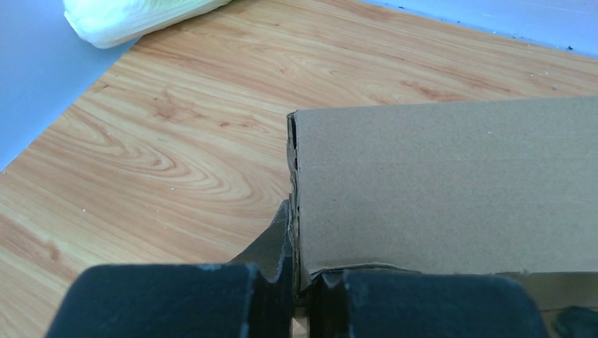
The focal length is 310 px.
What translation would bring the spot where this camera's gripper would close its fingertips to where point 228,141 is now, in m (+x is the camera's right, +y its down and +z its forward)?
(-0.077, -0.048, 0.165)

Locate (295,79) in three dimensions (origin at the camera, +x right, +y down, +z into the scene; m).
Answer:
(-0.010, -0.109, 0.357)

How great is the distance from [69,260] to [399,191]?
0.959ft

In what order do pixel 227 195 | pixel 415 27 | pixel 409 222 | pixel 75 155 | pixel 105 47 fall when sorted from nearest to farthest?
pixel 409 222 → pixel 227 195 → pixel 75 155 → pixel 105 47 → pixel 415 27

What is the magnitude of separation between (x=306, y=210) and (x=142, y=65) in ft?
1.240

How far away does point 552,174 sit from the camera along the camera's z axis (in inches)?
3.46

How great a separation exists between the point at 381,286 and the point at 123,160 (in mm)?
334

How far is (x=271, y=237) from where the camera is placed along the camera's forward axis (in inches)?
3.90

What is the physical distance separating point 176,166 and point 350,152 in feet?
0.822

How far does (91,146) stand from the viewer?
31.4cm

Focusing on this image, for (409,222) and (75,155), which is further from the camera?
(75,155)

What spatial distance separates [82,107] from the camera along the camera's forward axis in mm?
340

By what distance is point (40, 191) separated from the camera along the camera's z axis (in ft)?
0.950

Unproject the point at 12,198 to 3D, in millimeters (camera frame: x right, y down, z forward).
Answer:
(-277, 26, 286)

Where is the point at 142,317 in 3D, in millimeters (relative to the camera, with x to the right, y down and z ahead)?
(-16, 14, 30)

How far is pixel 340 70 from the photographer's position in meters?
0.363

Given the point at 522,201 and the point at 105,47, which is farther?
the point at 105,47

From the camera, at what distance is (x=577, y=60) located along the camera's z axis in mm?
367

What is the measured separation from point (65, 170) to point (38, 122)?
8.4cm

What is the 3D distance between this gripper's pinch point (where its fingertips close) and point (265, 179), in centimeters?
14.8

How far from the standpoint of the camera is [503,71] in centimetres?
36.0

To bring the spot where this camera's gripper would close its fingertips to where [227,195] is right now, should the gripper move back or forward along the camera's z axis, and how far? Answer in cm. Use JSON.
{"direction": "forward", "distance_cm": 13.6}

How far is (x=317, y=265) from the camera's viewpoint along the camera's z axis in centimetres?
7.7

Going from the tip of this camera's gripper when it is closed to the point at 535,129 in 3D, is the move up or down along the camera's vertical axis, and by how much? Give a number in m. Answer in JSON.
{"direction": "up", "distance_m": 0.031}

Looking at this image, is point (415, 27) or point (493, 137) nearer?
point (493, 137)

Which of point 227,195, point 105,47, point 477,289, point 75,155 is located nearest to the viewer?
point 477,289

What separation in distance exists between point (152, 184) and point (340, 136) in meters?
0.252
